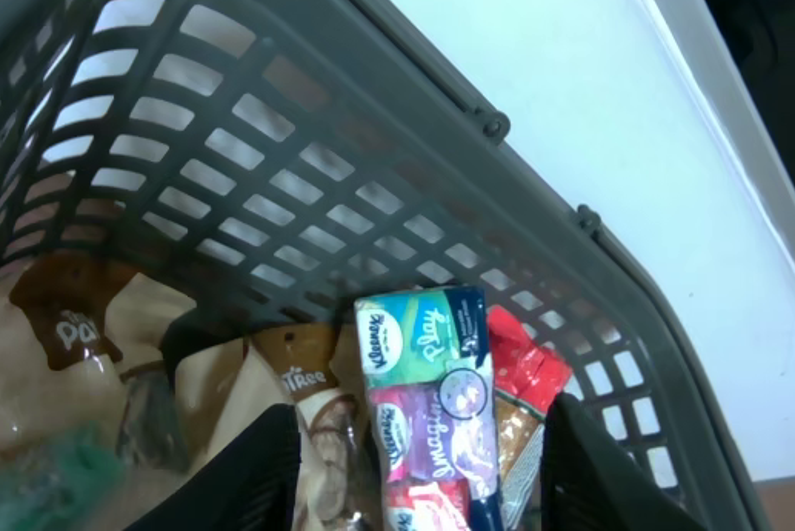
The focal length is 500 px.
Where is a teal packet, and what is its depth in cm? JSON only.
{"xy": [420, 325], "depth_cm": 28.4}
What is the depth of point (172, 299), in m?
0.29
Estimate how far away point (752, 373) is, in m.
0.47
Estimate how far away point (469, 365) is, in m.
0.28
